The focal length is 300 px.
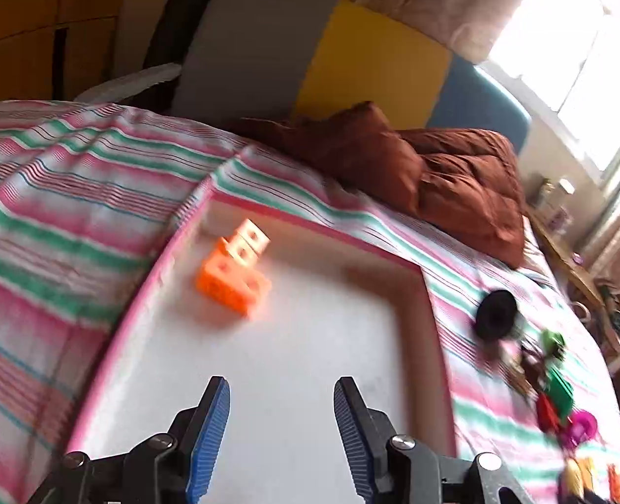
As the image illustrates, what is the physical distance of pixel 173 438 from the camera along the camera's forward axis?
0.07 m

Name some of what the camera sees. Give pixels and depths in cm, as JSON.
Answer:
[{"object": "orange block", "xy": [234, 274], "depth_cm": 17.7}, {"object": "pink-rimmed tray", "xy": [313, 235], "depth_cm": 23.7}]

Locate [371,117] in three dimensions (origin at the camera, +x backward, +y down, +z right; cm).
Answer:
(-33.5, -16.4, 7.6)

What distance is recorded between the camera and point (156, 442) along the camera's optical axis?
63 mm

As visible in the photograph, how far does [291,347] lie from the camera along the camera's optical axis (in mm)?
178

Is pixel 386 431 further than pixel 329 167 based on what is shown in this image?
No

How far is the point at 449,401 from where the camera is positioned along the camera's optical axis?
0.16m

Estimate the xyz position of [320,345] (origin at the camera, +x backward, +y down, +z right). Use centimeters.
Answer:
(-18.7, 5.9, 0.7)

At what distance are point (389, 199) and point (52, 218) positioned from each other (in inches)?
14.49

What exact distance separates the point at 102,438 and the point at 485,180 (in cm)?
62.2

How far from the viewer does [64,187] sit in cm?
21.4

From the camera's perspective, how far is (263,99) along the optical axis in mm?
822

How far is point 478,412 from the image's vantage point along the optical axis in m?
0.20

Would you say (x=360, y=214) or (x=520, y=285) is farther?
(x=520, y=285)

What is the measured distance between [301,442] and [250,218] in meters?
0.16

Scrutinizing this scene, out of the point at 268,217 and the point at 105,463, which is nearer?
the point at 105,463

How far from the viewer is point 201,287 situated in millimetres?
178

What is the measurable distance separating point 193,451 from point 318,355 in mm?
124
